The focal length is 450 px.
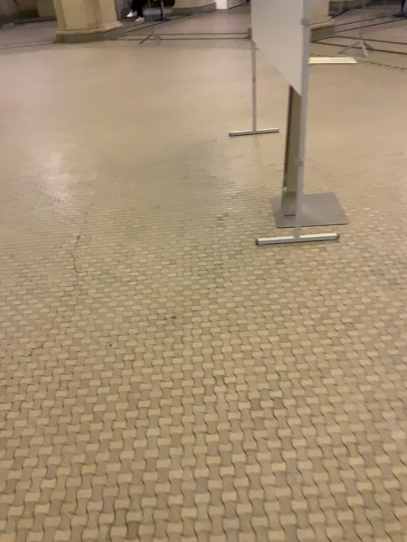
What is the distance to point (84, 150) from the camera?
394 centimetres

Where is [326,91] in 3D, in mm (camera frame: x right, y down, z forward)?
(1350, -1899, 4895)

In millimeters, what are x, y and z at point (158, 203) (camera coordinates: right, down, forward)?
(-286, -406, 2945)

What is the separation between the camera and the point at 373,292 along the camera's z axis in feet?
6.63

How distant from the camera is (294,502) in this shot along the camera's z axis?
1.28m

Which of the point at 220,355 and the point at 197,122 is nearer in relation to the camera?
the point at 220,355

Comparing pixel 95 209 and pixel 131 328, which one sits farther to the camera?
pixel 95 209

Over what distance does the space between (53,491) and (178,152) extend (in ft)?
9.32

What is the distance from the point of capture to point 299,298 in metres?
2.02

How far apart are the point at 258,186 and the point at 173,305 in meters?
1.31

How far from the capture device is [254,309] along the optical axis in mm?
1989

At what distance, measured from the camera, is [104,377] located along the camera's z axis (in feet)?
5.69

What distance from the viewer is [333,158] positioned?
3.32 metres

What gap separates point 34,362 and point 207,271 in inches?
35.8

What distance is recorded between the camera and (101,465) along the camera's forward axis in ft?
4.67

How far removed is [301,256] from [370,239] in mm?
412

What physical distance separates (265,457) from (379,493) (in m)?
0.34

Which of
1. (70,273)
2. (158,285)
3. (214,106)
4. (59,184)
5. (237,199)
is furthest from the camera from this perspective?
(214,106)

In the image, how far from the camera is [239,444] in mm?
1444

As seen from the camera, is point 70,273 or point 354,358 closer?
point 354,358

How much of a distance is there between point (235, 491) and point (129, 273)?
1264mm

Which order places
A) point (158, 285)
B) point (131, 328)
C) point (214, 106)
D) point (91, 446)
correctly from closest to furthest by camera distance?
point (91, 446), point (131, 328), point (158, 285), point (214, 106)

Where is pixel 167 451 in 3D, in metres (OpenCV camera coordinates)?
(-0.11, 0.60, 1.45)
